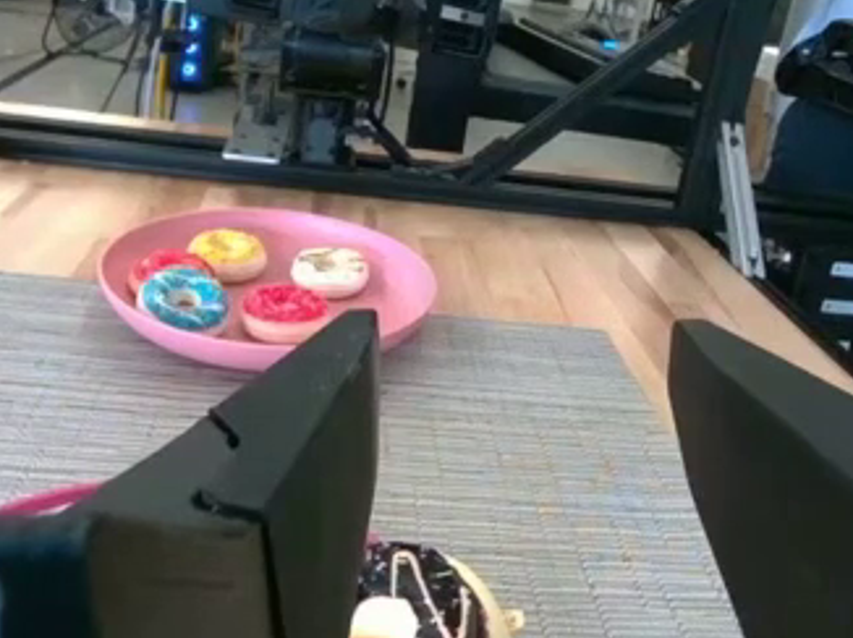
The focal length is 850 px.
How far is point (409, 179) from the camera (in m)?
0.770
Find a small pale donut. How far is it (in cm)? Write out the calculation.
Location: (333, 273)
Opposite edges: (291, 274), (367, 274)
Span in pixels = 367 - 291 = 76 px
Physical span ≈ 4.8 cm
Depth = focal length · physical span / span in pixels = 850 · 4.8 / 76 = 53.7 cm
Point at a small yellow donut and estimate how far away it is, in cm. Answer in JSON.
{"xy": [234, 252], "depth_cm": 54.6}
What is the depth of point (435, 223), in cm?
72.4
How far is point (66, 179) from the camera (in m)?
0.683
